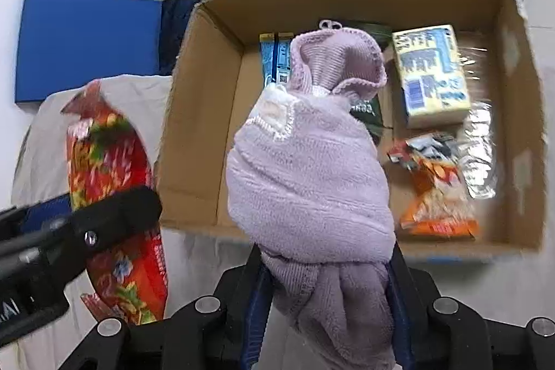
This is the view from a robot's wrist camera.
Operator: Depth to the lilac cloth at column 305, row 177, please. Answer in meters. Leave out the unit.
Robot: 0.086
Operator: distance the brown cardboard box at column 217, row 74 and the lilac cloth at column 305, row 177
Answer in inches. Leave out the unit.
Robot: 12.9
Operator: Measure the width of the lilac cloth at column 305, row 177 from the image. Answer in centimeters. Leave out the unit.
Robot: 4.6
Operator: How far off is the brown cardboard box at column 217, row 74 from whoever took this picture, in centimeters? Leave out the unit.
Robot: 37.4
